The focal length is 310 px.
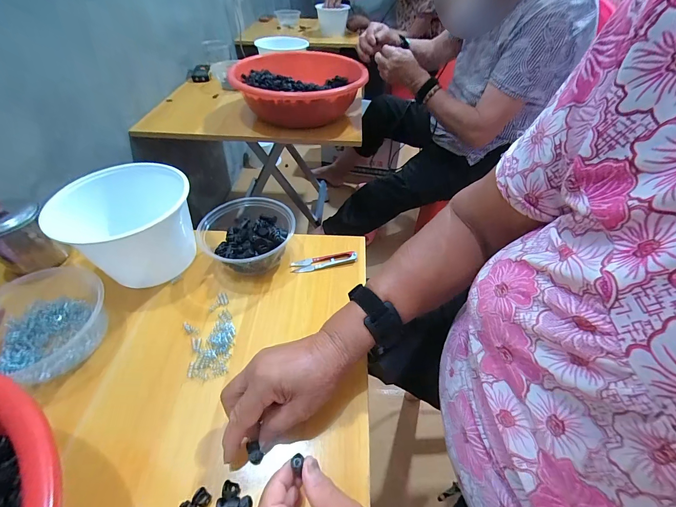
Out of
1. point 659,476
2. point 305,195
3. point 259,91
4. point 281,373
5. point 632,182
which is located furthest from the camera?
point 305,195

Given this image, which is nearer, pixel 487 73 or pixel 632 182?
pixel 632 182

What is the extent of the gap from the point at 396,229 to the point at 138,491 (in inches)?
41.15

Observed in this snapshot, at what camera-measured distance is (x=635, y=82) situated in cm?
16.2

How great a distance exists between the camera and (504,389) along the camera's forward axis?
0.229 m

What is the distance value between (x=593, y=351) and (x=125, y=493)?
15.31 inches

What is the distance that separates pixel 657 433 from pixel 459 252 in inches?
7.85

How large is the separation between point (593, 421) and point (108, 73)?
47.86 inches

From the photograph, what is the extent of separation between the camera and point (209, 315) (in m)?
0.404

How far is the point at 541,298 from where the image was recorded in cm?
19.8

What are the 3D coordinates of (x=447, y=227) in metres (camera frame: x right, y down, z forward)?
(0.118, -0.028, 0.330)

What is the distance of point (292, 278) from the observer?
45.1cm

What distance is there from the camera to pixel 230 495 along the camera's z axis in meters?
0.273

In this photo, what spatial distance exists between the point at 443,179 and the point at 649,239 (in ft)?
2.577

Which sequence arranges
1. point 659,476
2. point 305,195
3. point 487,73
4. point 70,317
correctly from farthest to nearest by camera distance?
point 305,195
point 487,73
point 70,317
point 659,476

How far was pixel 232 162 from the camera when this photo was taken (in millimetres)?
1553

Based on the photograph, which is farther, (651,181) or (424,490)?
(424,490)

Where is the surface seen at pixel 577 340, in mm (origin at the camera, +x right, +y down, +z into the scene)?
(135, 49, 172)

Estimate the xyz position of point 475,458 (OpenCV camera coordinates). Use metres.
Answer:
(0.119, 0.177, 0.265)

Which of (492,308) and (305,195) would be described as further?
(305,195)

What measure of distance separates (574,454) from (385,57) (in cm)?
84.7

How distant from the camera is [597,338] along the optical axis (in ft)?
0.545

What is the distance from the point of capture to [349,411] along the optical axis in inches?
12.87
